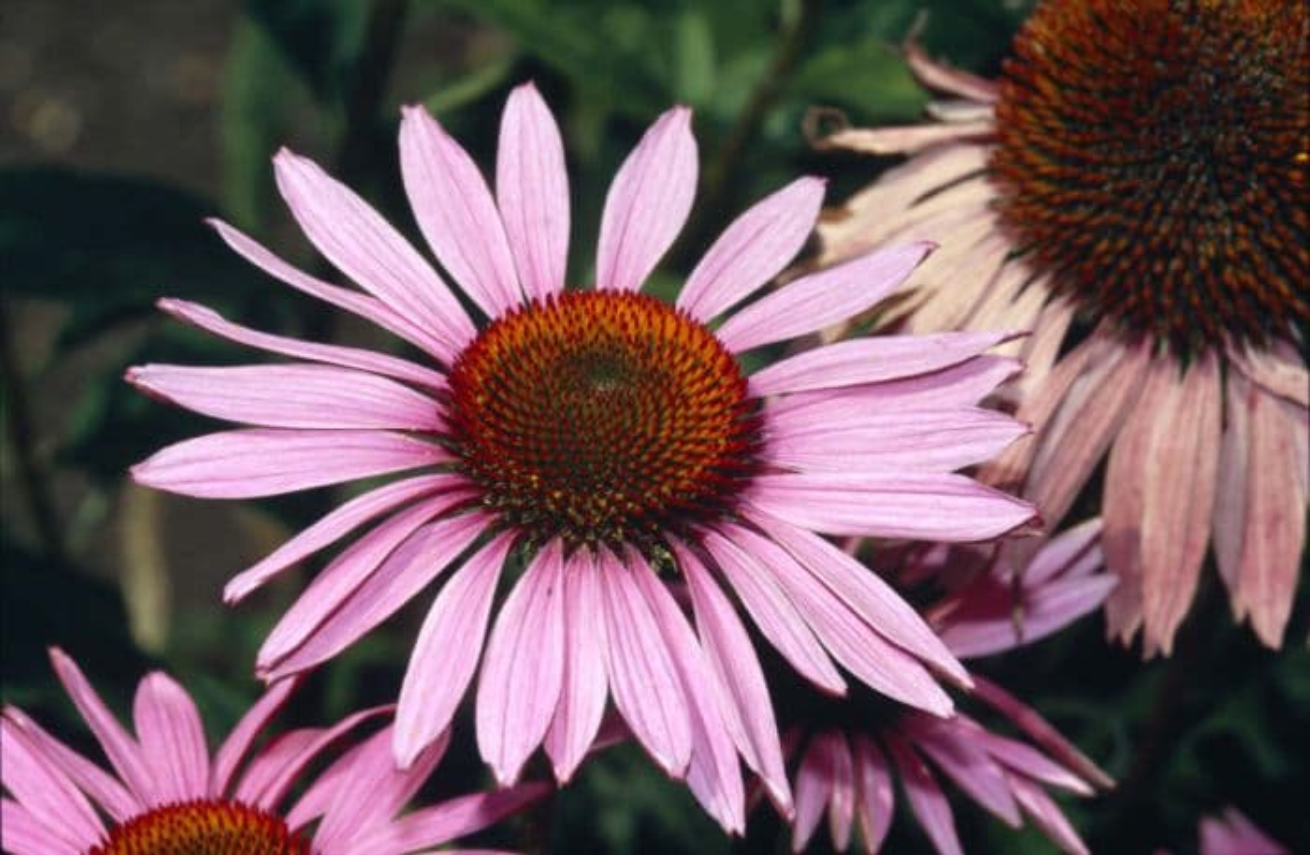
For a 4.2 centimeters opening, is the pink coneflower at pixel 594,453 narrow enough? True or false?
false
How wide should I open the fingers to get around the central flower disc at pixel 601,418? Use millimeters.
34 millimeters
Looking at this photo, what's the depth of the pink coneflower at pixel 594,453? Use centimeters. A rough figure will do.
28 centimeters
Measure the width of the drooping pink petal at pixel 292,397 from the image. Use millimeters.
7 millimeters
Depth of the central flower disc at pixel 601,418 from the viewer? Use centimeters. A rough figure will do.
28 centimeters
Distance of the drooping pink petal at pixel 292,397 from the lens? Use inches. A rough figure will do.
11 inches
